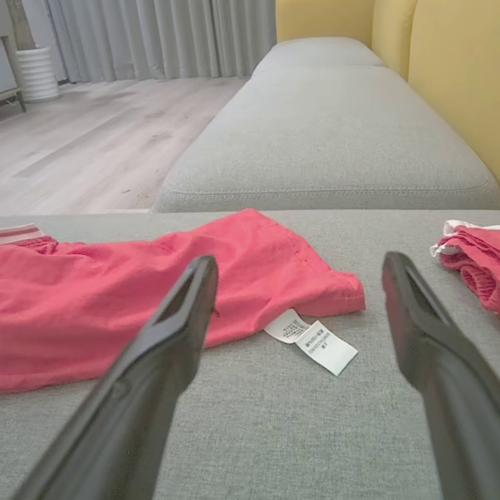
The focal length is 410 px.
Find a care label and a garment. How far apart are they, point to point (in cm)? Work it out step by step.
Care label: pixel (324, 347), depth ~ 26.4 cm
Garment: pixel (3, 310), depth ~ 24.6 cm
Gap in the image plane ~ 19.9 cm
Depth gap = 26.4 - 24.6 = 1.8 cm
Straight-line distance = sqrt(gap in the image plane**2 + depth gap**2) = sqrt(19.9**2 + 1.8**2) = 20.0 cm
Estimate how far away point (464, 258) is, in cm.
32.0
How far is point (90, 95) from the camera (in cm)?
314.9
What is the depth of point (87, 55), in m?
3.643
